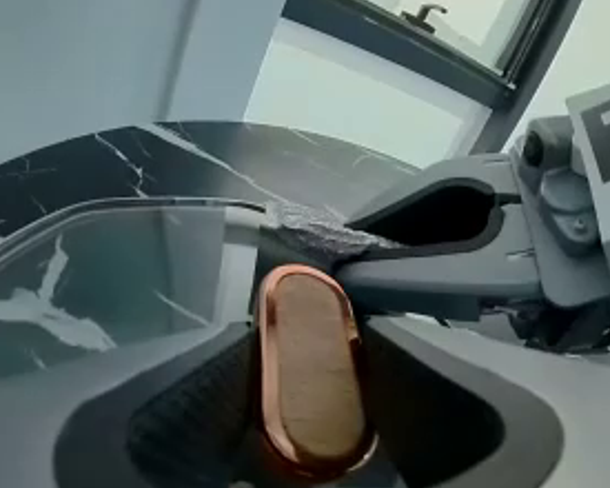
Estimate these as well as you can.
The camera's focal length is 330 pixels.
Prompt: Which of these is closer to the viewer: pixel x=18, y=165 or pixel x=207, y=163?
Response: pixel x=18, y=165

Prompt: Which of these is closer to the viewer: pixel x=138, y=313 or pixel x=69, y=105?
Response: pixel x=138, y=313

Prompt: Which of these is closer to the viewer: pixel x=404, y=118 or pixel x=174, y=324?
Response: pixel x=174, y=324

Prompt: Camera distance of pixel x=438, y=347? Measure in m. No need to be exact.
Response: 0.08

